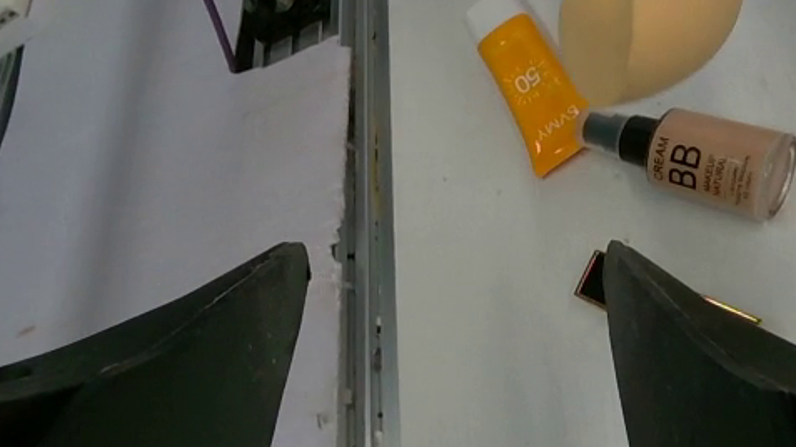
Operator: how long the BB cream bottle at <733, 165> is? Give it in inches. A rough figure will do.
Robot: It measures roughly 4 inches.
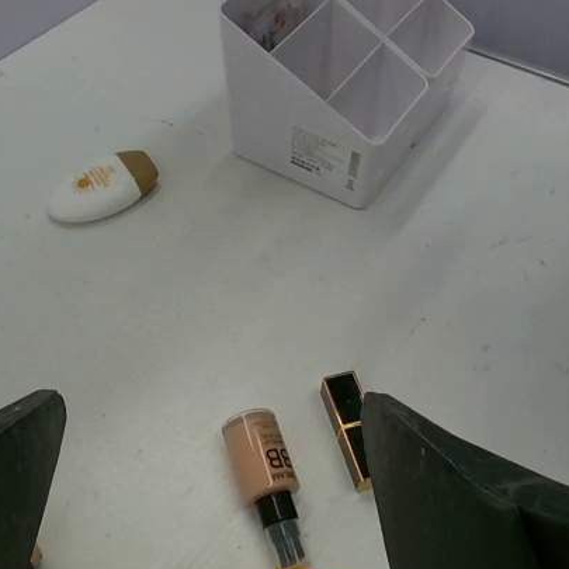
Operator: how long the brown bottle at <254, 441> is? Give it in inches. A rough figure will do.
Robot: It measures roughly 4 inches.
